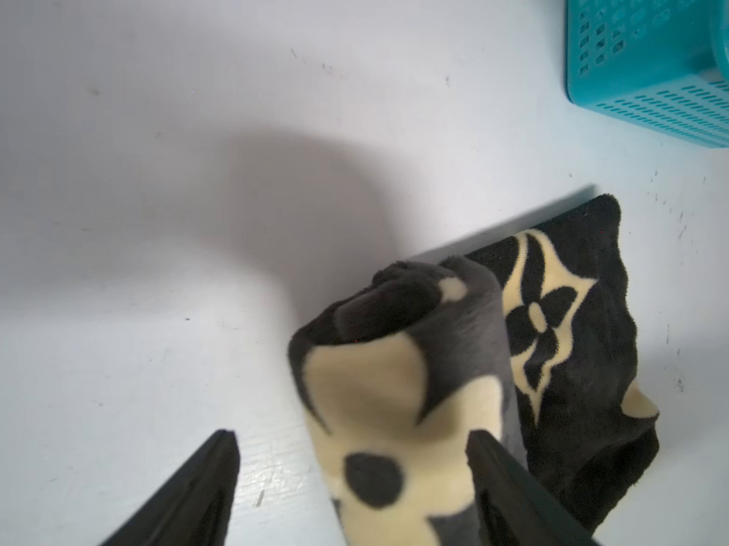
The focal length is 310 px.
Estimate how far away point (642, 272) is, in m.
0.32
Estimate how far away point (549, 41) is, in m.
0.26
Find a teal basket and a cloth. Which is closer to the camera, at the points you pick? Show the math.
Teal basket: pixel (686, 67), depth ≈ 19.7 cm
Cloth: pixel (588, 417), depth ≈ 26.0 cm
Comparison: 19.7 < 26.0
Answer: teal basket
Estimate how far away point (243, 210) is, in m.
0.16
